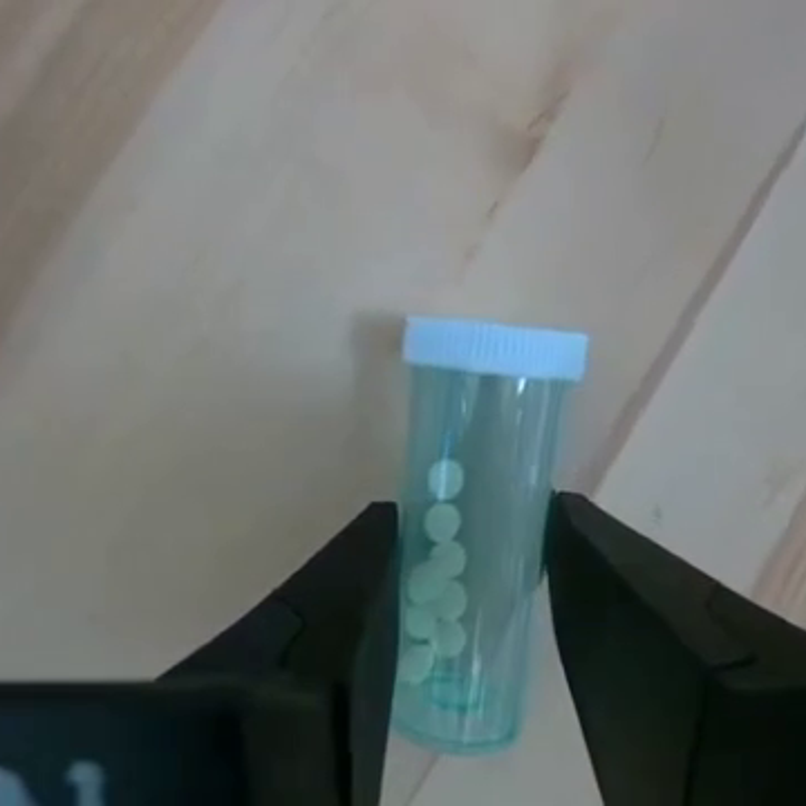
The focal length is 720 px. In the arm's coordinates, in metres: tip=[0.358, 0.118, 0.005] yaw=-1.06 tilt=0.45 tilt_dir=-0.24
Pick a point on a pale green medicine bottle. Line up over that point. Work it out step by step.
Pale green medicine bottle: pixel (475, 484)
Spot straight below the gripper: (470, 526)
Offset right in the image: about 0.001 m
Offset up in the image: about 0.006 m
Image right, in the arm's axes = (cos(yaw), sin(yaw)) = (cos(-1.06), sin(-1.06)) = (0.489, -0.872)
Image up, in the arm's axes = (-sin(yaw), cos(yaw)) = (0.872, 0.489)
Move = offset right * image right + offset up * image up = 0.001 * (0.489, -0.872) + 0.006 * (0.872, 0.489) = (0.006, 0.002) m
New position = tip + move = (0.358, 0.118) + (0.006, 0.002) = (0.364, 0.120) m
Distance to move = sqrt(0.006^2 + 0.002^2) = 0.006 m
Lined up before the move (within 0.02 m)? 0.006 < 0.02, so yes
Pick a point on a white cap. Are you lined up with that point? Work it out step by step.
White cap: pixel (493, 348)
Spot straight below the gripper: (470, 526)
Offset right in the image: about 0.001 m
Offset up in the image: about 0.027 m
Image right, in the arm's axes = (cos(yaw), sin(yaw)) = (cos(-1.06), sin(-1.06)) = (0.489, -0.872)
Image up, in the arm's axes = (-sin(yaw), cos(yaw)) = (0.872, 0.489)
Move = offset right * image right + offset up * image up = 0.001 * (0.489, -0.872) + 0.027 * (0.872, 0.489) = (0.024, 0.012) m
New position = tip + move = (0.358, 0.118) + (0.024, 0.012) = (0.382, 0.130) m
Distance to move = sqrt(0.024^2 + 0.012^2) = 0.027 m
Lined up (within 0.02 m)? 0.027 >= 0.02, so no
